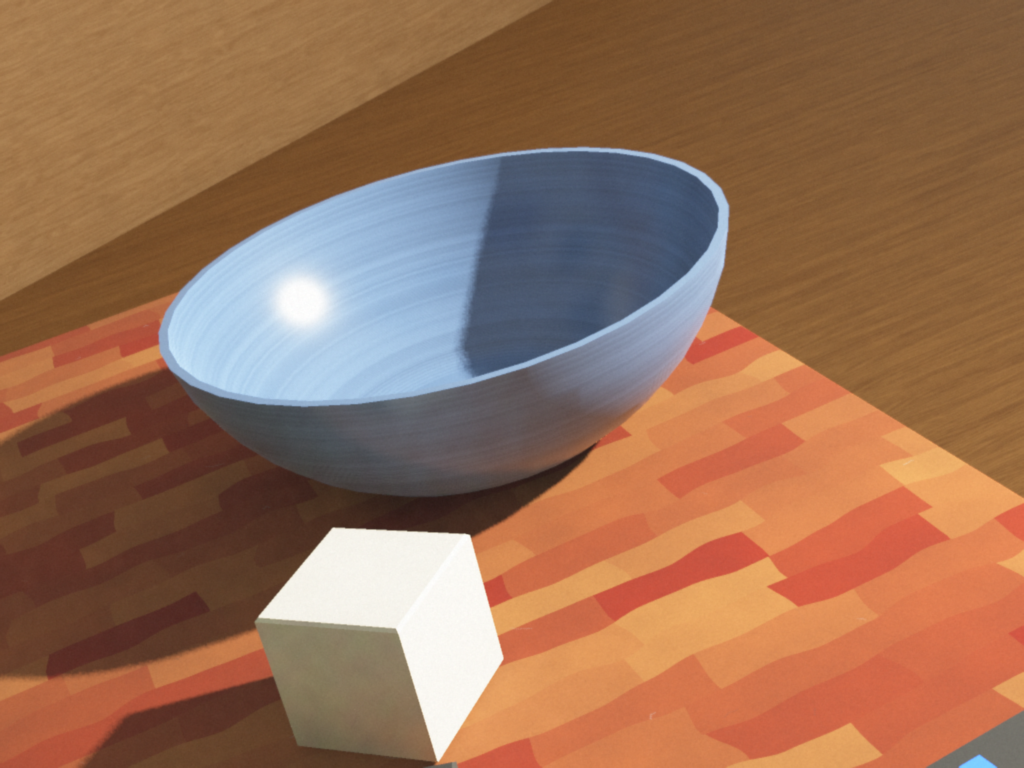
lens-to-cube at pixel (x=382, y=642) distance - 39.5 cm
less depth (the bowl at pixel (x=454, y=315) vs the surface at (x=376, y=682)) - the surface at (x=376, y=682)
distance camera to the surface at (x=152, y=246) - 360.6 cm
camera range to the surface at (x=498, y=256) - 60.9 cm
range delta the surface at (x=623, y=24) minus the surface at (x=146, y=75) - 61.2 cm
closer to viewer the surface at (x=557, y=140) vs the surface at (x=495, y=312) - the surface at (x=495, y=312)
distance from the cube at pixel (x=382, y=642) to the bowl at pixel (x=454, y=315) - 22.8 cm
